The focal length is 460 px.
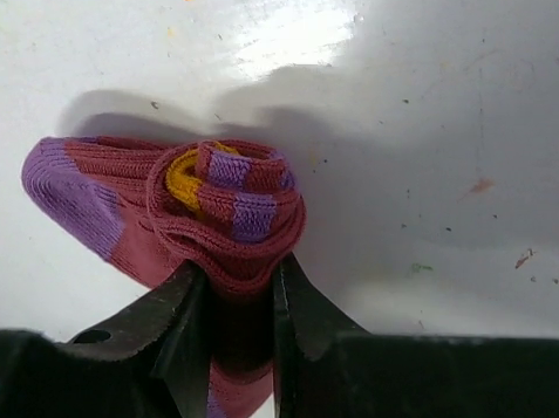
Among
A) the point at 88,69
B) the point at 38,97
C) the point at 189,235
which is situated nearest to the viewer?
the point at 189,235

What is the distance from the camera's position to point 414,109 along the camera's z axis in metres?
0.116

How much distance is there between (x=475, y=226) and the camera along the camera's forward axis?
0.433 feet

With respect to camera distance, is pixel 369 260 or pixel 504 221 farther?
pixel 369 260

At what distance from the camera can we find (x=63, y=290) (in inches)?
12.19

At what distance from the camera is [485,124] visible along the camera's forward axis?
11.1 centimetres

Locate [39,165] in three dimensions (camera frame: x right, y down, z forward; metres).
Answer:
(-0.092, -0.017, 0.171)

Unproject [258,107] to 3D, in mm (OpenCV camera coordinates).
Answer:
(-6, -30, 136)

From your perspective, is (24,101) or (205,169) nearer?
(205,169)

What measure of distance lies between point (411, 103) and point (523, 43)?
27 millimetres

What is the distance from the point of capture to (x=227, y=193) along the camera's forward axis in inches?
4.73

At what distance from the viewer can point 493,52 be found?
3.91 inches

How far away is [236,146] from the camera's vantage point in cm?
14.1

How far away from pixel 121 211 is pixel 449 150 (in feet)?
0.372

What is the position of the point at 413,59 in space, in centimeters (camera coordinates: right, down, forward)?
(3.1, -3.5, 10.8)

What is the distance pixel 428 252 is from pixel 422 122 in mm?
47

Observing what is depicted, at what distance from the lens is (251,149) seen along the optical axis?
13.9 centimetres

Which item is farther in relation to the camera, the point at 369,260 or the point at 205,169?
the point at 369,260

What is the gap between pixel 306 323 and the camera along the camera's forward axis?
3.26 inches

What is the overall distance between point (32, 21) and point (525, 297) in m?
0.183

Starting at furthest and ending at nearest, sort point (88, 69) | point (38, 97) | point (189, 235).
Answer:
point (38, 97) → point (88, 69) → point (189, 235)

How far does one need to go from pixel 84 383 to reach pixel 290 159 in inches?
4.61
